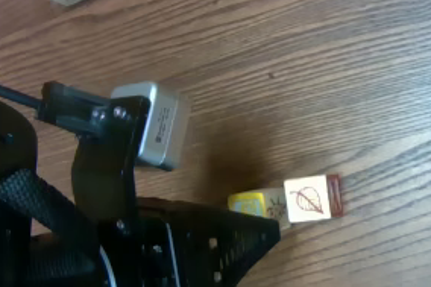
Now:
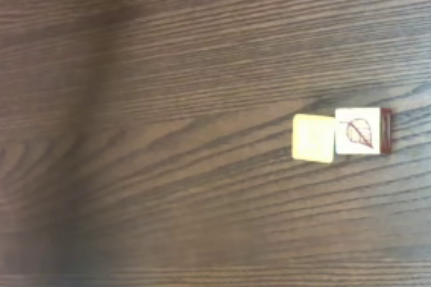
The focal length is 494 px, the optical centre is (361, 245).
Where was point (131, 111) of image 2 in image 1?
hidden
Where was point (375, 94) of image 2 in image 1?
[321, 162]
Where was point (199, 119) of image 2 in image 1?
hidden
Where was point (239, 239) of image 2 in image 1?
out of view
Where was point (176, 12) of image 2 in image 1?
hidden
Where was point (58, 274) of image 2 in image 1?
out of view
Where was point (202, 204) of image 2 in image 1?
hidden
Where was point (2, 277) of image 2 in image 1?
out of view
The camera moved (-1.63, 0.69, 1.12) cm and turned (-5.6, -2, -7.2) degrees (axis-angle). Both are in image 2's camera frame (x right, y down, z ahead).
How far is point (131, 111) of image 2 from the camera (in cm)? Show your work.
Same point in image 1: hidden, so can't triangulate
Estimated depth ≈ 40.5 cm
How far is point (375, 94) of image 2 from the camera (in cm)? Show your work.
Same point in image 1: (321, 162)
Lens distortion: small
Without the rotation = (321, 162) rotated by (5.6, 2, 7.2) degrees = (352, 108)
Disparity in x = 352 − 375 = -23 px
Pixels from centre = 352 − 361 = -9 px
Depth = (focal length × move right − pixels from centre × move ahead) / disparity = (494 × (-1.63) − (-9) × 1.12) / (-23) = (-805.22 − (-10.08)) / (-23) = -795.14 / (-23) = 34.6 cm
